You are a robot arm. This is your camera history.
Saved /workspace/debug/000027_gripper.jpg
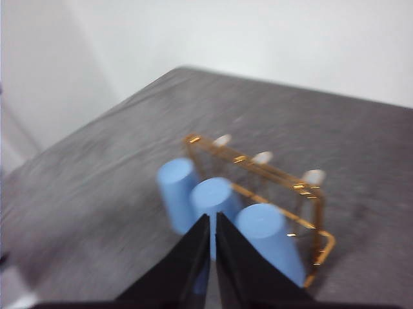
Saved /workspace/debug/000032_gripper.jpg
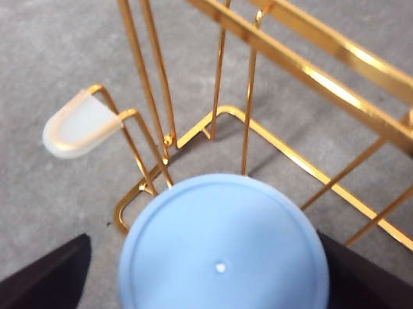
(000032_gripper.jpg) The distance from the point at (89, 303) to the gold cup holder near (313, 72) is 209 mm.
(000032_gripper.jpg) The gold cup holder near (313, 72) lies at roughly 88 mm from the camera.
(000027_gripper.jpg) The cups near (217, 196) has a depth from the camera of 393 mm.
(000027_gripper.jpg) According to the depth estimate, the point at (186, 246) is 92 mm from the camera.
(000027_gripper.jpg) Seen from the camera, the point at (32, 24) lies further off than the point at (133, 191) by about 596 mm.
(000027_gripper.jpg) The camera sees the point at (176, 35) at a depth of 1022 mm.
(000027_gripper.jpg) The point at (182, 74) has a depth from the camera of 1041 mm.
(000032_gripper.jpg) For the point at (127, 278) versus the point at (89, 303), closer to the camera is the point at (127, 278).
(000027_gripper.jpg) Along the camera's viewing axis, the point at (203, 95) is 899 mm out.
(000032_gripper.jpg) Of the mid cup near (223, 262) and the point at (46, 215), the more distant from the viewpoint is the point at (46, 215).
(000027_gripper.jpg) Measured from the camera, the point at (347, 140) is 625 mm away.
